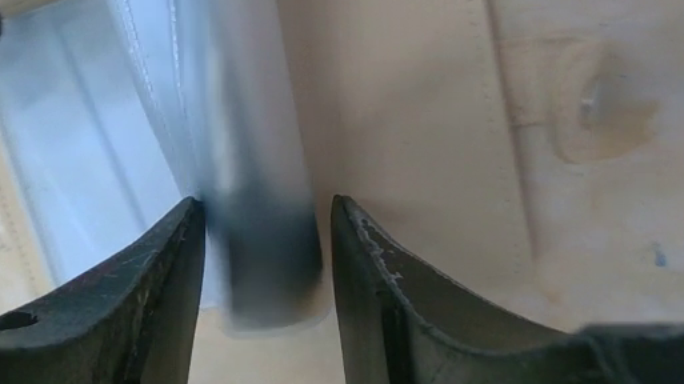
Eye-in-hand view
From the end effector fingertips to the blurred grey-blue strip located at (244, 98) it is 3cm.
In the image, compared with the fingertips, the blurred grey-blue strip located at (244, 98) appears higher.
